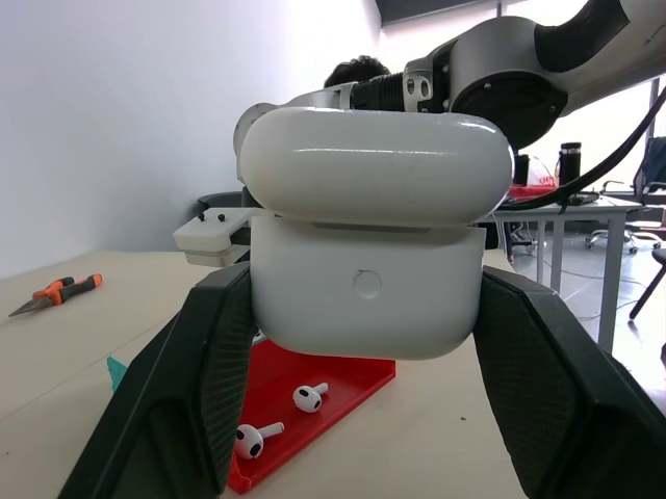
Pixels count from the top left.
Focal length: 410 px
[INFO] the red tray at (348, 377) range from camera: 0.323 m
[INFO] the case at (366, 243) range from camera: 0.085 m
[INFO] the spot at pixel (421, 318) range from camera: 0.085 m
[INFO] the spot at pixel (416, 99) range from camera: 0.279 m
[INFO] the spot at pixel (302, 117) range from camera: 0.078 m
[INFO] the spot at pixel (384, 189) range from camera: 0.075 m
